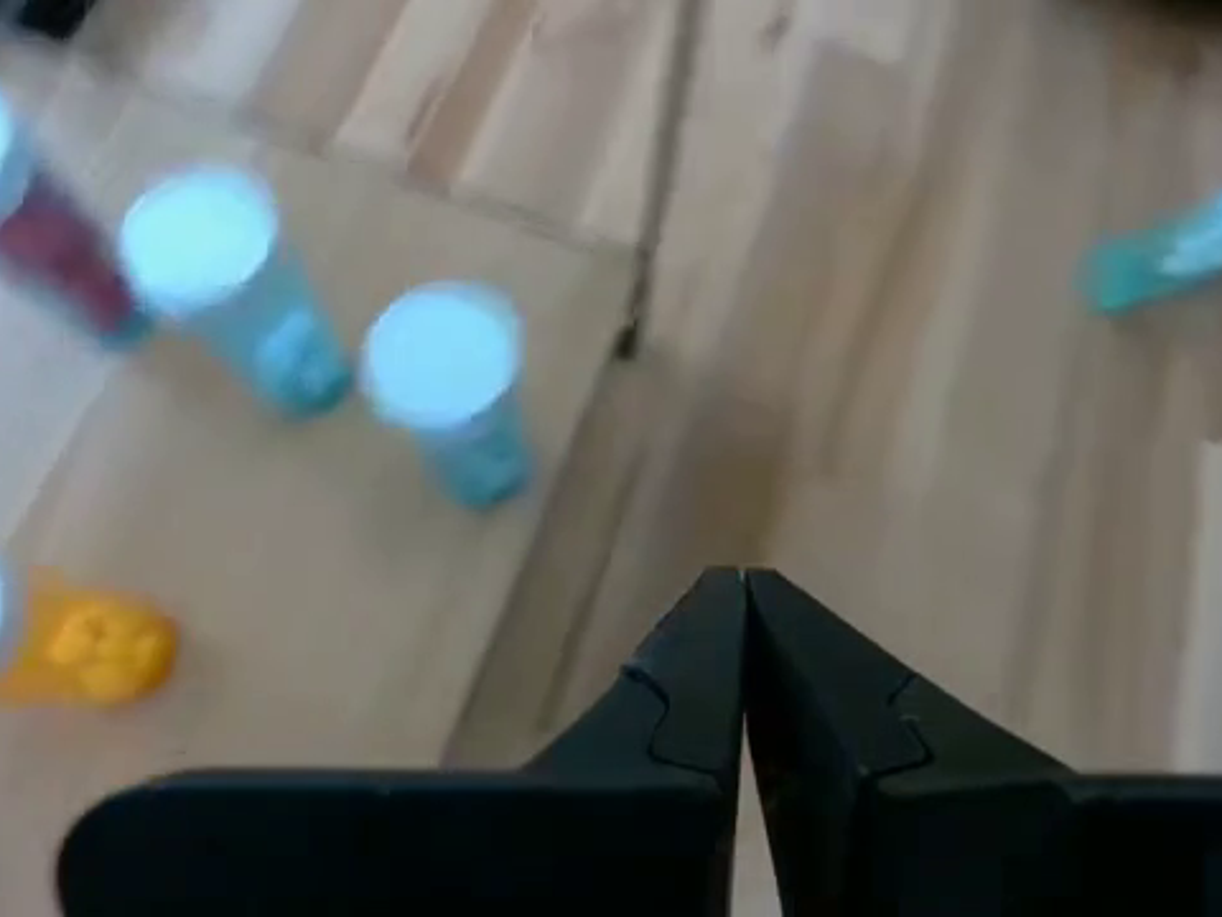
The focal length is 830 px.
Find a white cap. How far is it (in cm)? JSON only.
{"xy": [446, 340], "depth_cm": 14.1}
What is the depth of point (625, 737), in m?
0.063
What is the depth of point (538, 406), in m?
0.202
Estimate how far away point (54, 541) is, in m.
0.181
